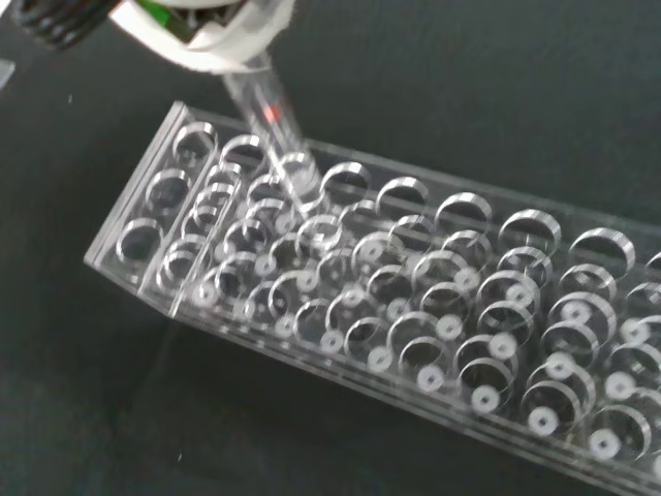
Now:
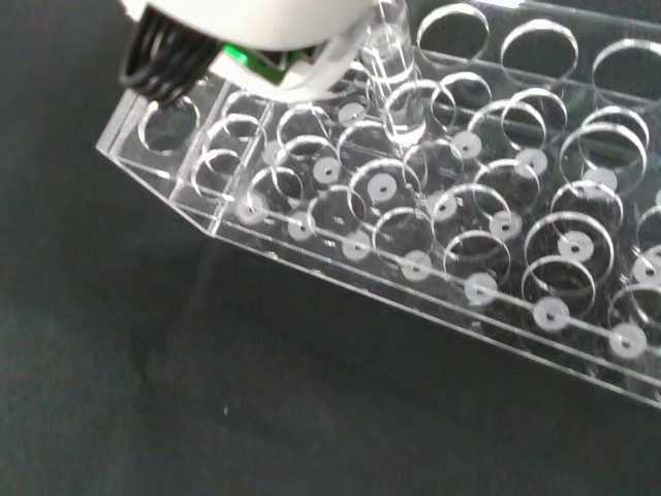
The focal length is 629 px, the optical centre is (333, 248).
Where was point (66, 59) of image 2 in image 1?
[57, 169]
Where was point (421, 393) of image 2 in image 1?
[331, 440]
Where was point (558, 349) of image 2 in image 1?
[430, 405]
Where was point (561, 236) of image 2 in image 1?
[434, 319]
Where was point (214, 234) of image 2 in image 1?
[173, 316]
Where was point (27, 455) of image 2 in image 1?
[17, 495]
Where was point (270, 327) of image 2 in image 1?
[216, 389]
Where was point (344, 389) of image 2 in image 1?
[272, 438]
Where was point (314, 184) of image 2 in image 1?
[255, 276]
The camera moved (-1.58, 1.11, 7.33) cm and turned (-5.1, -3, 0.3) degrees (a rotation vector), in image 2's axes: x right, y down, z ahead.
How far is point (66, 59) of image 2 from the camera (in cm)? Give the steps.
In image 1: (57, 169)
Lens distortion: small
With the camera's turn undone = (57, 169) rotated by (5.1, 3, -0.3) degrees = (91, 115)
Parallax in y = 115 - 59 = 56 px
Pixels from centre = 115 - 248 = -133 px
Depth = (focal length * move down - pixels from centre * move ahead) / parallax = (629 * 1.11 - (-133) * 7.33) / 56 = (698.19 - (-974.89)) / 56 = 1673.08 / 56 = 29.9 cm
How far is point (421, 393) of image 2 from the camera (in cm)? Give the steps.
In image 1: (331, 440)
Lens distortion: small
With the camera's turn undone = (331, 440) rotated by (5.1, 3, -0.3) degrees = (364, 380)
Parallax in x = 364 - 421 = -57 px
Pixels from centre = 364 - 333 = 31 px
Depth = (focal length * move right - pixels from centre * move ahead) / parallax = (629 * (-1.58) - 31 * 7.33) / (-57) = (-993.82 - 227.23) / (-57) = -1221.05 / (-57) = 21.4 cm
